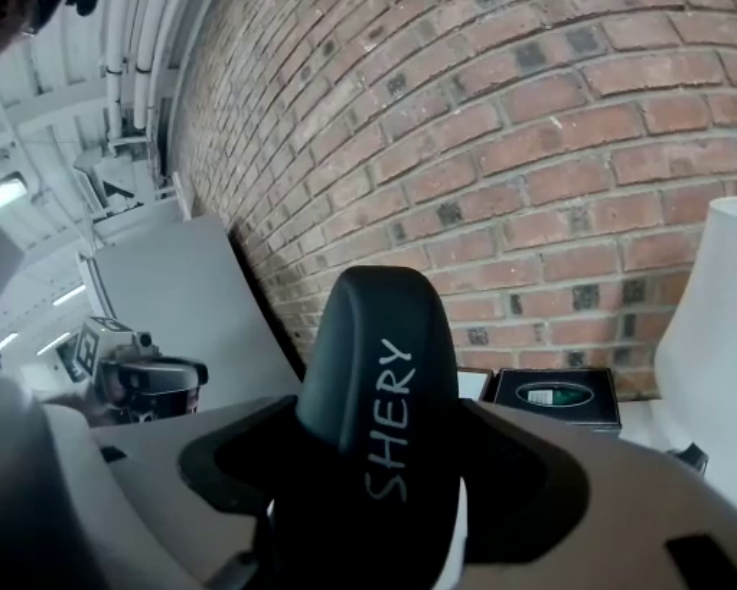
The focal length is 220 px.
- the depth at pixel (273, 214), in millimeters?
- I'd say 645 mm.
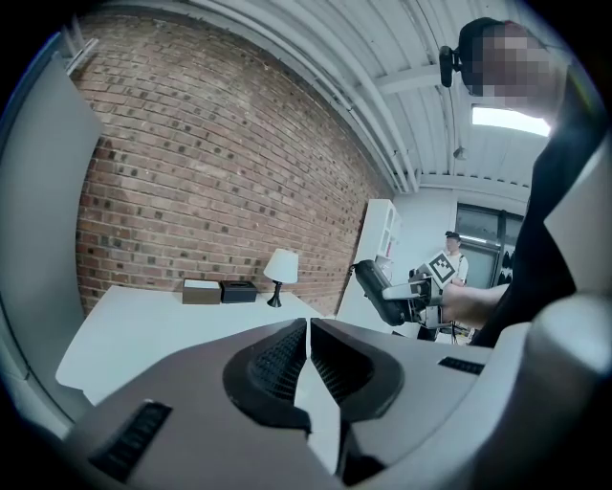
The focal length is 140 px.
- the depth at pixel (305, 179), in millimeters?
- I'd say 1096 mm.
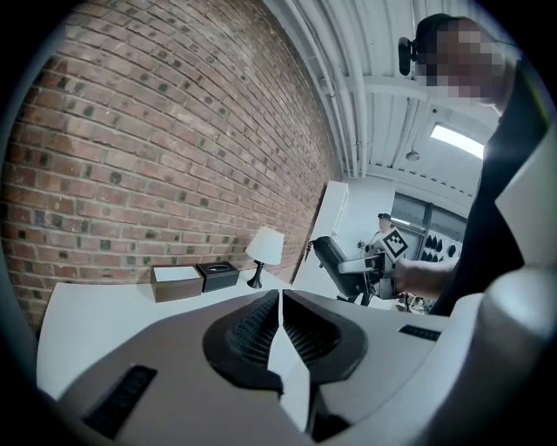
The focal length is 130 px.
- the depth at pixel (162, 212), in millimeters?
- I'd say 419 mm.
